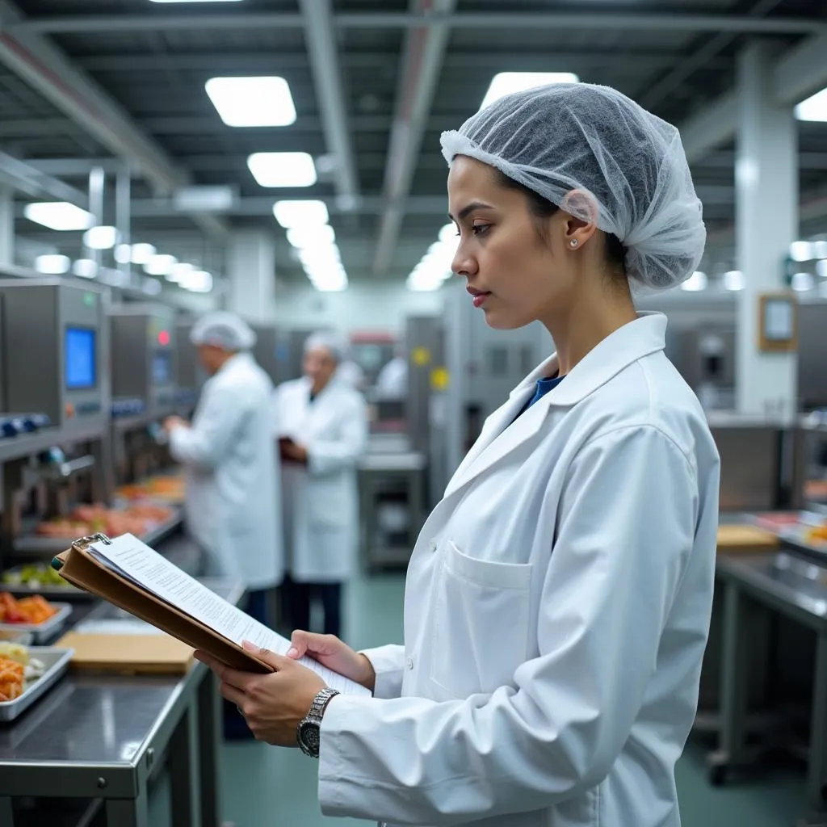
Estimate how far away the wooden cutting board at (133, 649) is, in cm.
167.5
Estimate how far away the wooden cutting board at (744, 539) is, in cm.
279.1
